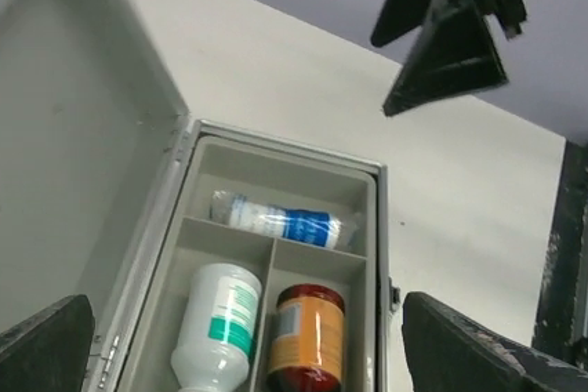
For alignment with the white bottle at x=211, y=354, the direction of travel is left.
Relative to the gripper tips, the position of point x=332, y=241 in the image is higher.
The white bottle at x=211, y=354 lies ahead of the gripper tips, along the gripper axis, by 61 millimeters.
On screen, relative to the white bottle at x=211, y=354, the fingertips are higher.
